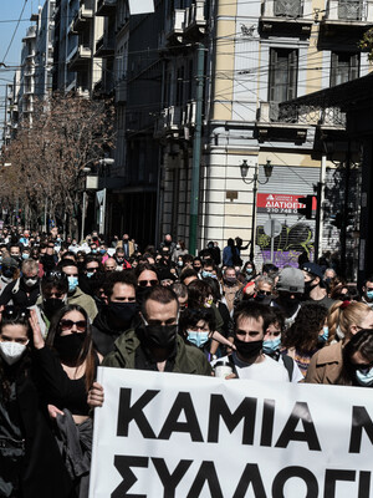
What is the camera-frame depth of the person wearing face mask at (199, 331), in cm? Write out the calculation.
Edges: (209, 309), (206, 358)
Physical size across the view ≈ 33.9 cm
Size in the image = sqrt((209 - 206)^2 + (358 - 309)^2) = 49 px
Focal length ≈ 1290 px
Distance from the camera = focal length * physical size / size in the image = 1290 * 33.9 / 49 = 892.5 cm
